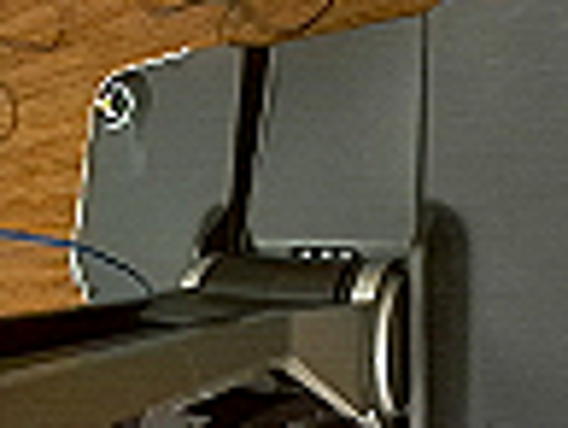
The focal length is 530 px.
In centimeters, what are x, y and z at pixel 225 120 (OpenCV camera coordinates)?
(-6.3, -10.0, 56.1)

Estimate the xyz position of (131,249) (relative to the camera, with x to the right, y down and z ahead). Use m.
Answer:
(-0.176, 0.041, 0.597)

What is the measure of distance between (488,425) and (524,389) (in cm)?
3.7

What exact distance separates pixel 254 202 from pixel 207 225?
5.8 centimetres

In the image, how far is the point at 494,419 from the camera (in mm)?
407

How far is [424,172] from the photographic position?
45.5 cm

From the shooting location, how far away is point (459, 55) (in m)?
0.46

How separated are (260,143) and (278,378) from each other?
12.23 inches

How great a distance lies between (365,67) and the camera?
546mm

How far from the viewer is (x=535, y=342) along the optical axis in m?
0.41

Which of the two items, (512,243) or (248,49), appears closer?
(512,243)

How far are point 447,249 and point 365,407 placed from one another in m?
0.15

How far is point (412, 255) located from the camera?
407 mm

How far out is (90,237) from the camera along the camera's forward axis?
633 millimetres

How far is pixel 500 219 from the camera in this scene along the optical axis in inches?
16.72

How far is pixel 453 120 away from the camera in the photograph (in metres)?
0.45

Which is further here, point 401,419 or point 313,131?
point 313,131

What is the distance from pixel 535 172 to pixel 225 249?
0.28m

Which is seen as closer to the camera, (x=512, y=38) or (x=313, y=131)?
(x=512, y=38)

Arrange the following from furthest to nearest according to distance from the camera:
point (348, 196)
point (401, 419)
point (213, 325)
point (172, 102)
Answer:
1. point (172, 102)
2. point (348, 196)
3. point (401, 419)
4. point (213, 325)

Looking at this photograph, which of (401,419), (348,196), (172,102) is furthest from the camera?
(172,102)

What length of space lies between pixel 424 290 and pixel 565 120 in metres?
0.17

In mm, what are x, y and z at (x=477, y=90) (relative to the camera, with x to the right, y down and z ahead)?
(157, -101, 449)
